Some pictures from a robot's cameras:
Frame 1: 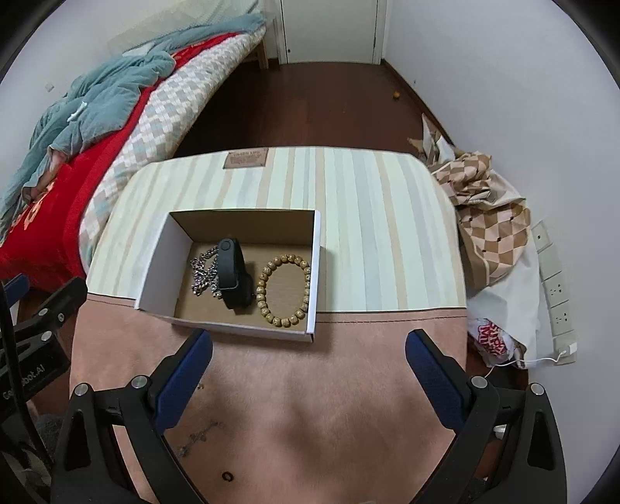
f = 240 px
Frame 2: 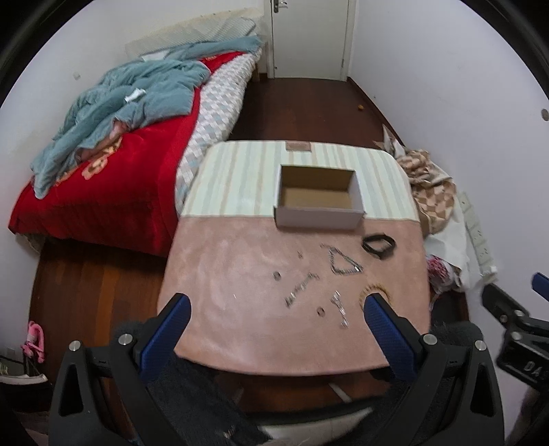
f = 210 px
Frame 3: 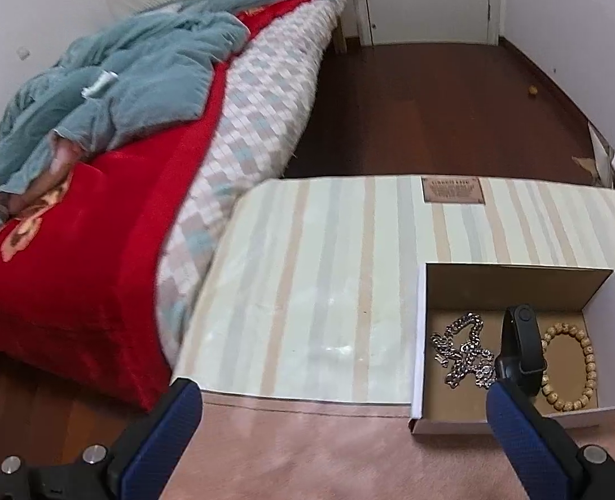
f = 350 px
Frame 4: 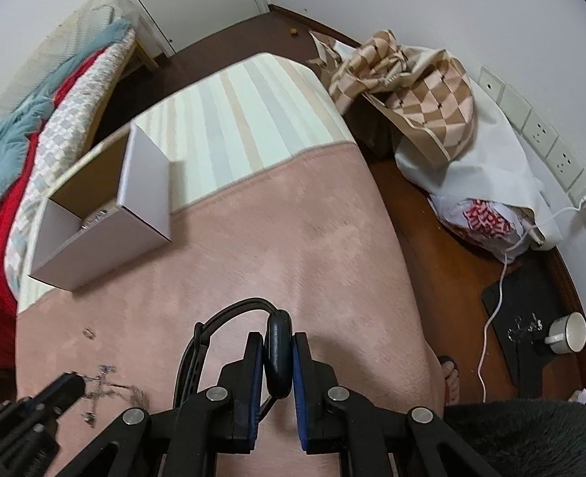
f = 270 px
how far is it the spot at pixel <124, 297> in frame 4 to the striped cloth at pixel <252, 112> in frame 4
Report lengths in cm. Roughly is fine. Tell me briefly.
roughly 26cm
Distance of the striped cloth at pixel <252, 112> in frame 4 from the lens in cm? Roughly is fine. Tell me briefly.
31cm, roughly.
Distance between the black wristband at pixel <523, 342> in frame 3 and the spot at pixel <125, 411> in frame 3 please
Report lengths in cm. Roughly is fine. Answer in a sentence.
They're about 94cm apart.
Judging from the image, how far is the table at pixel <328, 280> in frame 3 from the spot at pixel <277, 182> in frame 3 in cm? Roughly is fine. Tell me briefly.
Straight line: 18cm.
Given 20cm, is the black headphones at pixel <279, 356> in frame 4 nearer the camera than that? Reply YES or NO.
YES.
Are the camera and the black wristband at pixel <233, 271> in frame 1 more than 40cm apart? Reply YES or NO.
NO.
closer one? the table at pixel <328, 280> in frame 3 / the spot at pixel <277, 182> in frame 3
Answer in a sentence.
The table at pixel <328, 280> in frame 3 is closer.
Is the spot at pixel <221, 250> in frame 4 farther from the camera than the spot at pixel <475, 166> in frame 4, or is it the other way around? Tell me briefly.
Farther: the spot at pixel <475, 166> in frame 4
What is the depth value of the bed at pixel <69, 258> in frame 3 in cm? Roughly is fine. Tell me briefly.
Estimated at 40cm.
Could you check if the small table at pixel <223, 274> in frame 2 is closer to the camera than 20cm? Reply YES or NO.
NO.
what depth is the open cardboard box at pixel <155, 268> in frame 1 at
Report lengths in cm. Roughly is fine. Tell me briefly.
23cm or so.
